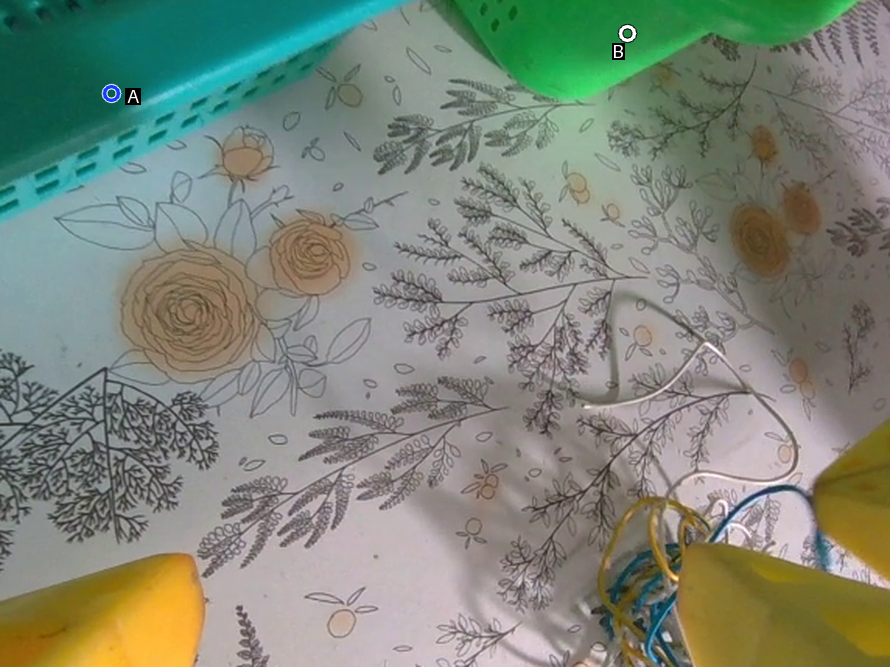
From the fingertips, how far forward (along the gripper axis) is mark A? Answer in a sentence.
The gripper's remaining advance to be level with mark A is 19 millimeters.
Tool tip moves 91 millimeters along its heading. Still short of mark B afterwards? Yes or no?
Yes.
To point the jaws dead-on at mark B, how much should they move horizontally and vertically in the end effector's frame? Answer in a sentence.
In the plane perpendicular to the gripper's axis, the tool must move to align with mark B by 63 millimeters to the right and 82 millimeters up.
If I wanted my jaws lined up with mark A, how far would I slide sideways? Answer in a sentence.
The arm's lateral step to align the jaws with mark A is 45 millimeters to the left.
